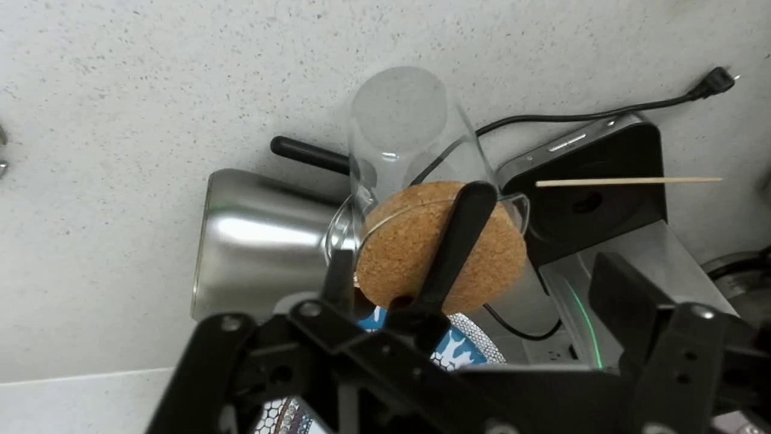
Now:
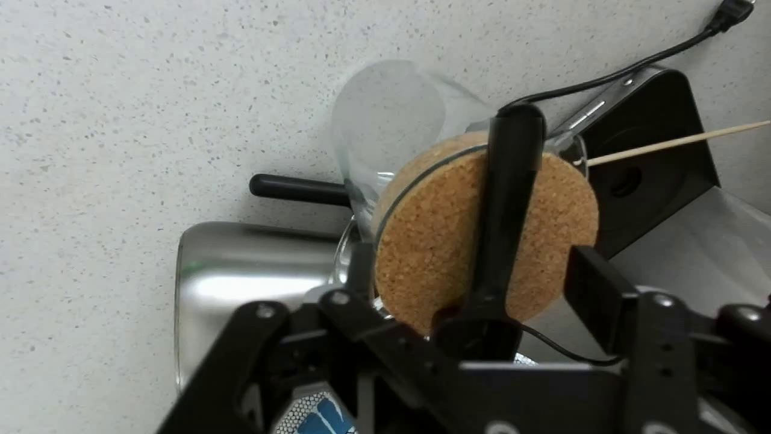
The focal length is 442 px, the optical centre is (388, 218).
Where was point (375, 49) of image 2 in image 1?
[400, 53]
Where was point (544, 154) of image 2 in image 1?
[493, 215]
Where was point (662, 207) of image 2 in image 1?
[613, 227]
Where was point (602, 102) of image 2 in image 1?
[584, 135]
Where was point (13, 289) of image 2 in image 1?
[60, 184]
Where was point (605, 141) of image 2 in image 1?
[577, 167]
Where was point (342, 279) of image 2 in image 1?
[332, 242]
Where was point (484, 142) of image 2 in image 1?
[452, 199]
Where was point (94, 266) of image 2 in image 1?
[129, 179]
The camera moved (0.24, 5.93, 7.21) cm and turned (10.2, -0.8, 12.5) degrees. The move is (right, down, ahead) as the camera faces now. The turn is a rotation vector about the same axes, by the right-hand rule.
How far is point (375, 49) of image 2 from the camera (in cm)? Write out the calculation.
Same point in image 1: (400, 53)
Lens distortion: small
With the camera's turn undone = (400, 53) rotated by (-10.2, 0.8, -12.5) degrees = (379, 138)
Parallax in y = 138 - 49 = 89 px
Pixels from centre = 138 - 218 = -80 px
Depth = (focal length × move down - pixels from centre × move ahead) / parallax = (442 × 5.93 - (-80) × 7.21) / 89 = (2621.06 - (-576.8)) / 89 = 3197.86 / 89 = 35.9 cm
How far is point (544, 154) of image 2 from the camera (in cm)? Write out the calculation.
Same point in image 1: (493, 215)
Lens distortion: small
With the camera's turn undone = (493, 215) rotated by (-10.2, 0.8, -12.5) degrees = (506, 270)
Parallax in y = 270 - 154 = 116 px
Pixels from centre = 270 - 218 = 52 px
Depth = (focal length × move down - pixels from centre × move ahead) / parallax = (442 × 5.93 - 52 × 7.21) / 116 = (2621.06 - 374.92) / 116 = 2246.14 / 116 = 19.4 cm
